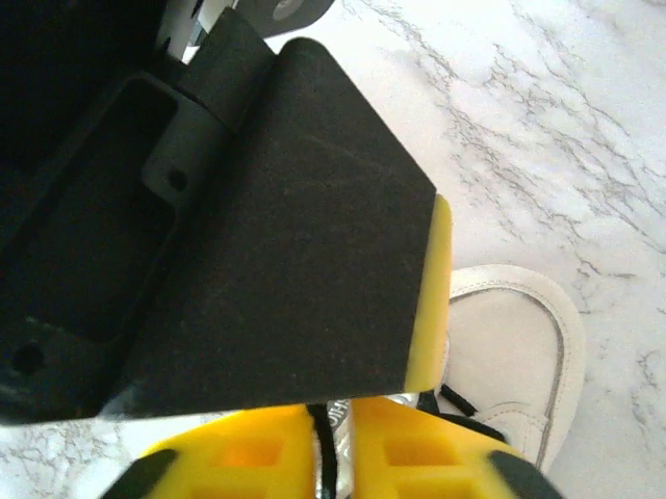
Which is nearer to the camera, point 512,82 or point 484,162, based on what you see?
point 484,162

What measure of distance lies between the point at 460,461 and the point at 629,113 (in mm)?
311

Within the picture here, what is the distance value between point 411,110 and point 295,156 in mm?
251

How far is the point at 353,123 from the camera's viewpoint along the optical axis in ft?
0.209

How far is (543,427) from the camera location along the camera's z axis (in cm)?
13.8

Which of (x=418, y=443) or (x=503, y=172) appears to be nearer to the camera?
(x=418, y=443)

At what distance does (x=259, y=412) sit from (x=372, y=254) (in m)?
0.040

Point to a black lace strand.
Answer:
(329, 457)

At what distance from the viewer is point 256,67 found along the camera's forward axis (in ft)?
0.207

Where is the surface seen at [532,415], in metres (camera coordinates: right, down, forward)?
(0.067, 0.055, 0.137)

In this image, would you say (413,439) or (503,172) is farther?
(503,172)

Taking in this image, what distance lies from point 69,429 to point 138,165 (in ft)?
0.608

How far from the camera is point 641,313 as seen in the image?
0.675 feet

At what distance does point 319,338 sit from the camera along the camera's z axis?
5.5 centimetres

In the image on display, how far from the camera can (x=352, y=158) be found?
0.203 feet

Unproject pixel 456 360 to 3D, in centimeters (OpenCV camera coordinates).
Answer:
(4.4, 3.8, 14.5)

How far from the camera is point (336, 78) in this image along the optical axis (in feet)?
0.209

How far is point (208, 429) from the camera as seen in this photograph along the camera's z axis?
72 mm
